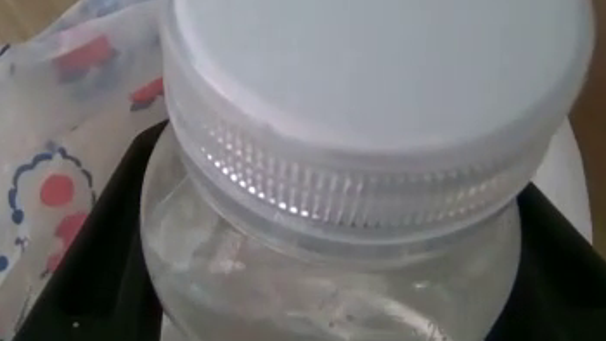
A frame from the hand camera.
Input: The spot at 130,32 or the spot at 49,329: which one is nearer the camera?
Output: The spot at 49,329.
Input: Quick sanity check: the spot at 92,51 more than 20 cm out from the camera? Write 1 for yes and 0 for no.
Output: 1
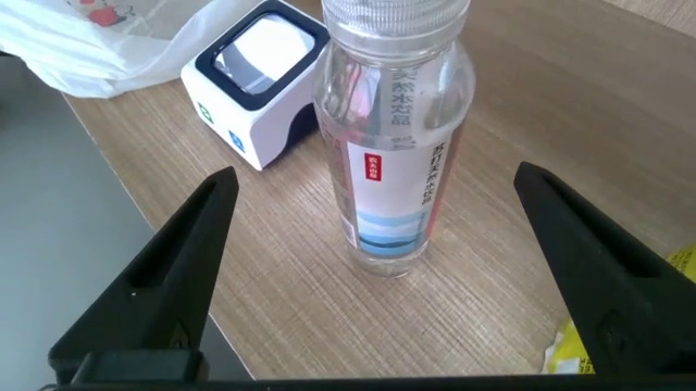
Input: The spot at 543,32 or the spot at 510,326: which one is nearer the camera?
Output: The spot at 510,326.
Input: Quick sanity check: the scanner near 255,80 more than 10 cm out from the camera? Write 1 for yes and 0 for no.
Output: 1
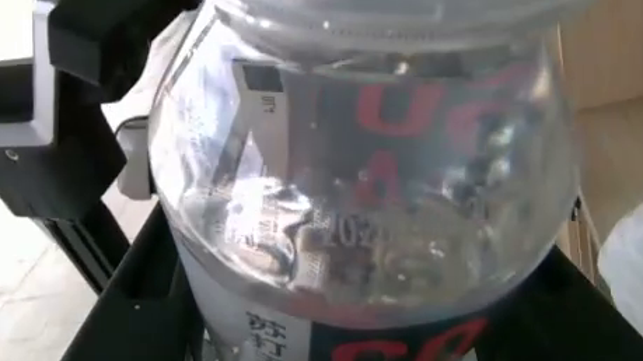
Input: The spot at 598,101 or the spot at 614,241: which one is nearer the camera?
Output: The spot at 614,241.
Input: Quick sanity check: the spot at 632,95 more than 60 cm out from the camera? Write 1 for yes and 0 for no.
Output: 1
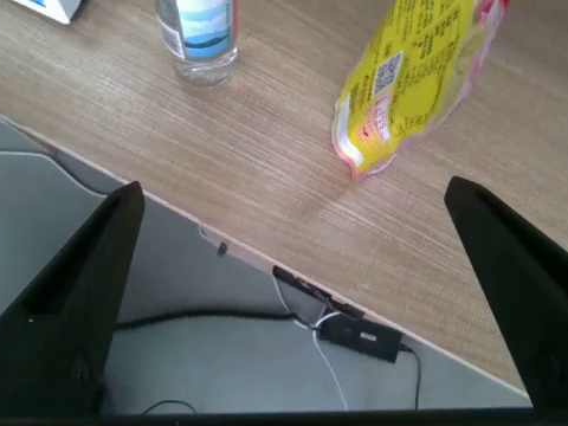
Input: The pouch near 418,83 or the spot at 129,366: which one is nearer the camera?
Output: The pouch near 418,83.
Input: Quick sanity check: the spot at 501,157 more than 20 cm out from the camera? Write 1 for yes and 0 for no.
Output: 1
